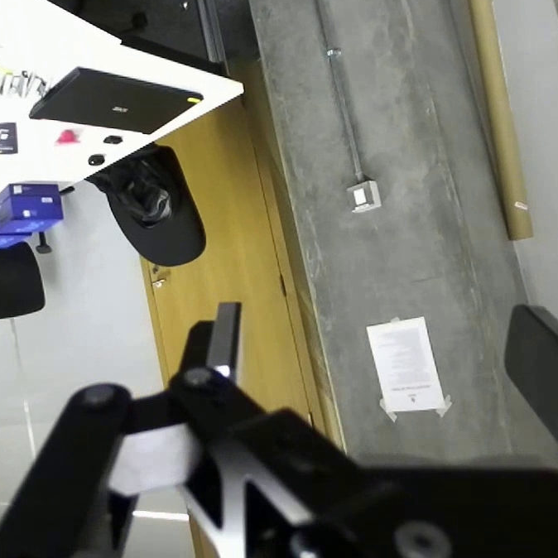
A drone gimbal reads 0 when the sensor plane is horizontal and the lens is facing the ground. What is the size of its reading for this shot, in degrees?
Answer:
Approx. 84 deg.
